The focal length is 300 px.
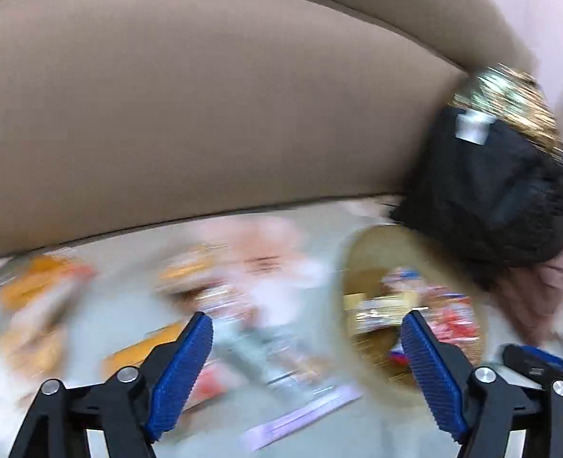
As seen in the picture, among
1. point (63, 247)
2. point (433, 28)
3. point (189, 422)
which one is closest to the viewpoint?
point (189, 422)

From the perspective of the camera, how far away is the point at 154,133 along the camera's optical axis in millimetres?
302

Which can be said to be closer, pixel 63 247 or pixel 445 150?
pixel 63 247

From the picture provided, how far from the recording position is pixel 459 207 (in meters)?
0.445

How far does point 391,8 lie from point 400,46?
75 mm

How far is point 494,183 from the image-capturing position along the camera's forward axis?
40.4cm

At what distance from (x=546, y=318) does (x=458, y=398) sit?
0.615m

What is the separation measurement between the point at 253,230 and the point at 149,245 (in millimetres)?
156

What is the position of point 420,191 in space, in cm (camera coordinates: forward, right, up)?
(52.5, 26.6, 7.4)

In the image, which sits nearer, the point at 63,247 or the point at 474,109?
the point at 63,247

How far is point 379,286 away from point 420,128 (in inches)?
13.67

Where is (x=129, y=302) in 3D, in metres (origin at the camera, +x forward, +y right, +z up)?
(0.314, -0.185, -0.086)

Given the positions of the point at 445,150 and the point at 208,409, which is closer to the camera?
the point at 208,409

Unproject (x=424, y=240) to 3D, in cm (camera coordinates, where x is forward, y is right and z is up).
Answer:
(45.3, 23.9, -1.8)

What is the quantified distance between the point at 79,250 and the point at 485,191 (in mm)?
624

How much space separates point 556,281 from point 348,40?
0.556 metres

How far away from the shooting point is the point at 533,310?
1.385ft

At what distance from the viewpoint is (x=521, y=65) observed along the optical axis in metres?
0.609

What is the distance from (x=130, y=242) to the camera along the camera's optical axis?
35.4 cm

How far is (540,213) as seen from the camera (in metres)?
0.355

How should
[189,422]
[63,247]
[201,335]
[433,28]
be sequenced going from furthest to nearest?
[433,28] > [63,247] > [189,422] > [201,335]

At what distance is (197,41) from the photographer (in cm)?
26.9

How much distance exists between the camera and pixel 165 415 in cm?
6.7
